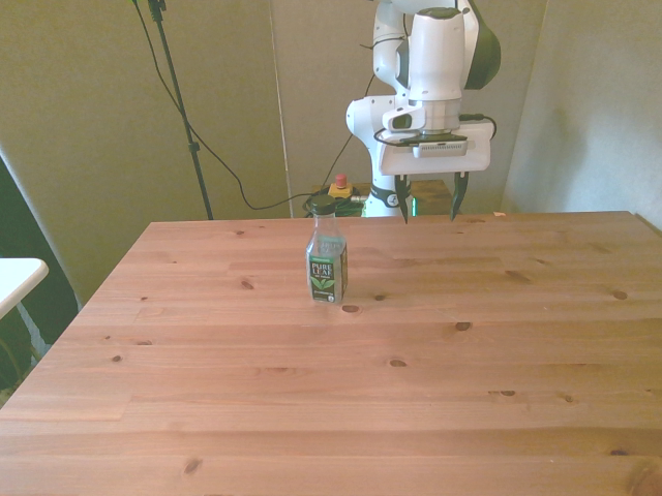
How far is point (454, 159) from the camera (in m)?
0.705
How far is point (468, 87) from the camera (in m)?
0.731
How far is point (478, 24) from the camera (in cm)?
72.4
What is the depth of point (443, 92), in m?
0.636
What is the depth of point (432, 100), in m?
0.641
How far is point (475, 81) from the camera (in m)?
0.713
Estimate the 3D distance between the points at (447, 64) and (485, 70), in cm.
12.2
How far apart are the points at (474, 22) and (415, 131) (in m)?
0.249
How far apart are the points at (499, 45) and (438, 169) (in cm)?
23.2
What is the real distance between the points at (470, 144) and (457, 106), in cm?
7.3
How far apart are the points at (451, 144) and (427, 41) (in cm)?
16.9
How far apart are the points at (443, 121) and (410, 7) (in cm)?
32.6
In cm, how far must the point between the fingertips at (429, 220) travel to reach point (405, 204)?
6.2
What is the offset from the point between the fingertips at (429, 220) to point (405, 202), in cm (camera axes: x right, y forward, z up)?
-5.0, -2.6, 3.3
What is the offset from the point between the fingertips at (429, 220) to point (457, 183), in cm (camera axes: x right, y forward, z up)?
3.9, -4.5, 6.4
